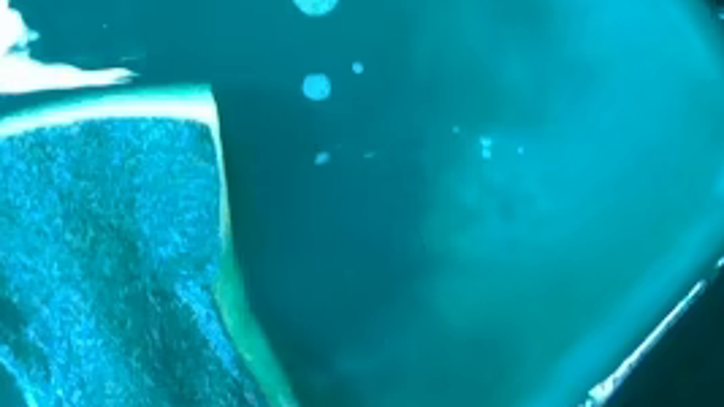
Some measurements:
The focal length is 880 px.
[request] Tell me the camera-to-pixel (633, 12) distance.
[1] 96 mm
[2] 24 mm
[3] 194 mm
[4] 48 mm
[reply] 3
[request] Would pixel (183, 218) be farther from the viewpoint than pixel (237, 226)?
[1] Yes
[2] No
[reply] 2
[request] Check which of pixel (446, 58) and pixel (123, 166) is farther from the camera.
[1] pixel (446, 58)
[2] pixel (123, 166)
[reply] 1
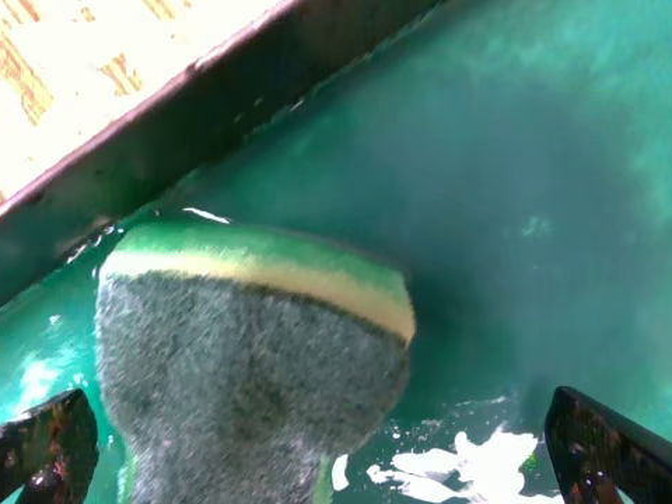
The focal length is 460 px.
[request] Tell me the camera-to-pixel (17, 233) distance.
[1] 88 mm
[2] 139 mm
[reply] 1
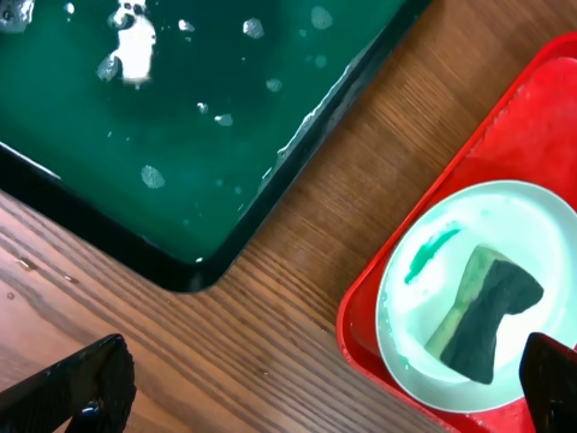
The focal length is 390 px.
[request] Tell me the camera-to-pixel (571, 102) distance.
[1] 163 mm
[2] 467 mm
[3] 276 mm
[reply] 3
